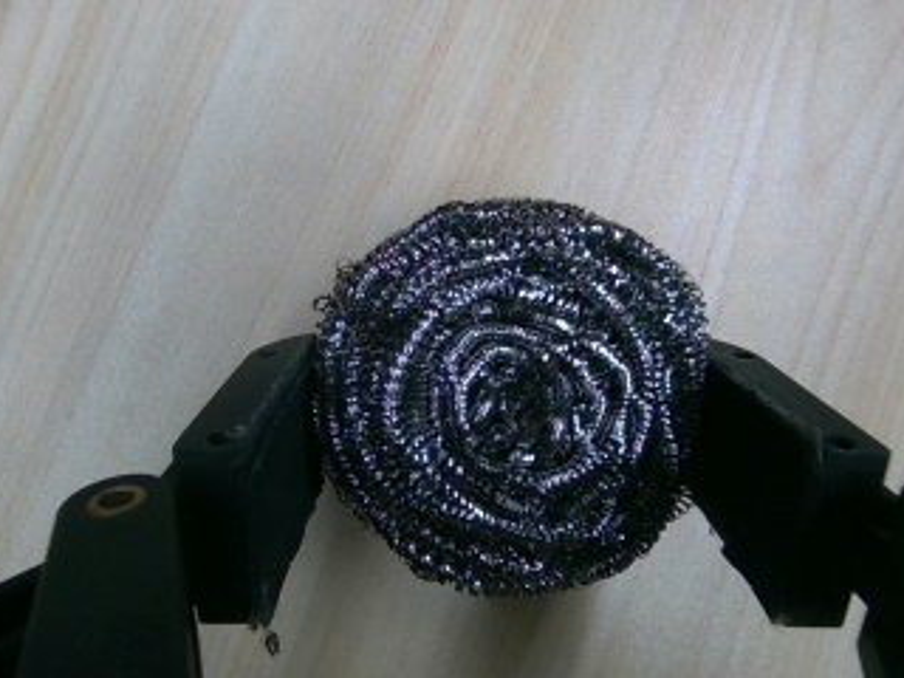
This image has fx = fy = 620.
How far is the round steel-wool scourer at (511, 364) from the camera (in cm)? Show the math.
Physical size ~ 5.3 cm
Edges: (498, 590), (521, 201)
Apparent size = sqrt((521 - 498)**2 + (590 - 201)**2) = 390 px
Depth = focal length * physical size / apparent size = 620 * 5.3 / 390 = 8.4 cm
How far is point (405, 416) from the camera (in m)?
0.082
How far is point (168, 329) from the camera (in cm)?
11.6
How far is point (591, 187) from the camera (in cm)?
12.2
